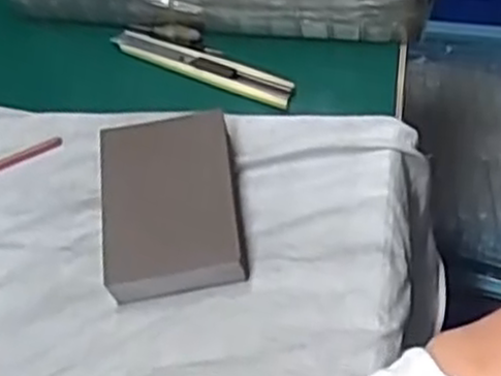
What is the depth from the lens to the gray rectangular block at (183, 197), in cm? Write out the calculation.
Edges: (175, 116), (173, 294)
Real size across the view ≈ 9.5 cm
Apparent size = √((175 − 173)² + (294 − 116)²) = 178 px
Focal length ≈ 810 px
Depth = focal length × real size ÷ apparent size = 810 × 9.5 ÷ 178 = 43.2 cm
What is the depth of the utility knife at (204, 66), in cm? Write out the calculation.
Edges: (116, 35), (291, 100)
Real size across the view ≈ 11.9 cm
Apparent size = √((291 − 116)² + (100 − 35)²) = 187 px
Depth = focal length × real size ÷ apparent size = 810 × 11.9 ÷ 187 = 51.5 cm
